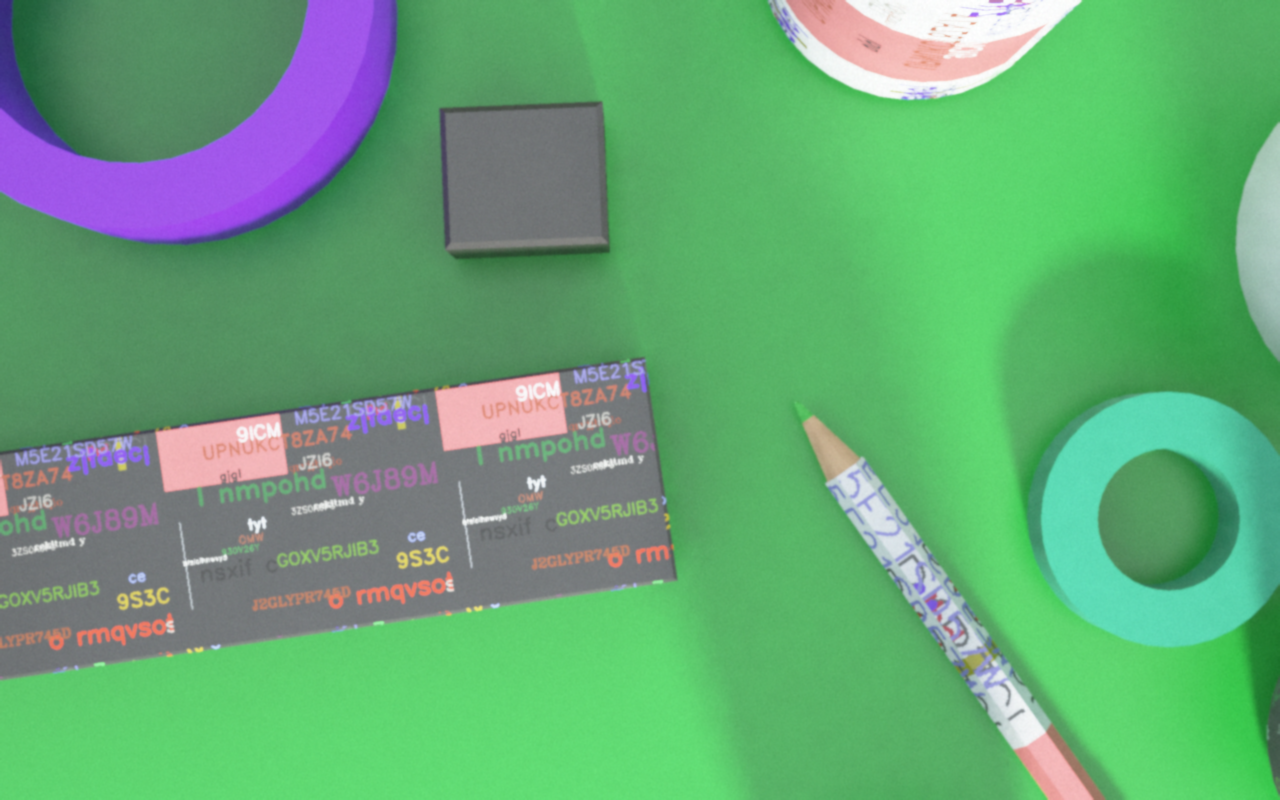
Input: What's the depth to the block located at x=524, y=180?
Output: 50.6 cm.
Input: I'm checking: the point at x=1098, y=557 further than 90 cm from the camera? True or false?
Output: False.
Input: So how far away from us is the point at x=130, y=489 in this picture?
Output: 50.1 cm.
Input: Compute the norm of the vector from the point at x=130, y=489 to the point at x=1098, y=557.
Output: 21.4 cm.
Input: Checking: how far is the point at x=1046, y=391 from my camera right now?
Output: 54.0 cm.
Input: What's the z-distance of the point at x=867, y=626 from the camera?
Output: 54.0 cm.
Input: Camera-to-point at x=235, y=530 range?
Output: 50.1 cm.
